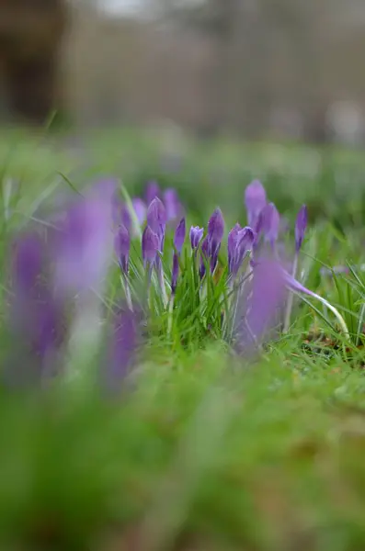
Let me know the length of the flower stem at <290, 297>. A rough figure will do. 54 mm.
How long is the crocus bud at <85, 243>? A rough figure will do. 46 mm.
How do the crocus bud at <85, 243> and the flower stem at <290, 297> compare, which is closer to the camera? The crocus bud.
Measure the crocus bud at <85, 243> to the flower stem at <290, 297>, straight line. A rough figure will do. 309 mm.
